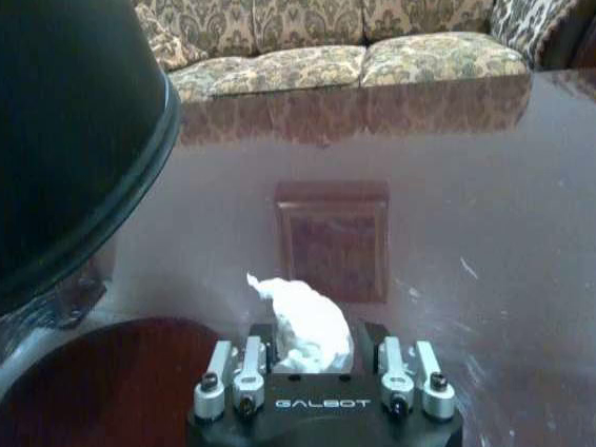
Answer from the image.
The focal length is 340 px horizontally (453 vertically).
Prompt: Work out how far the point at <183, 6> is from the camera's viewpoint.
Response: 1.759m

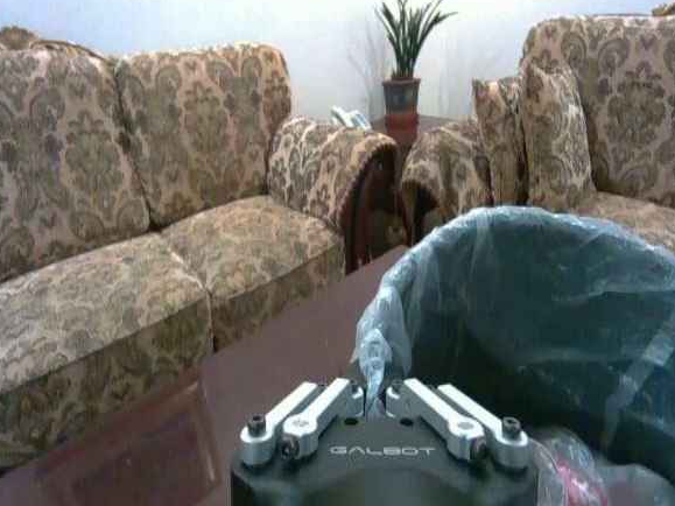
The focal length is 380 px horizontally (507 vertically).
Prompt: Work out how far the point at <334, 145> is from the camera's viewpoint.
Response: 1.568m

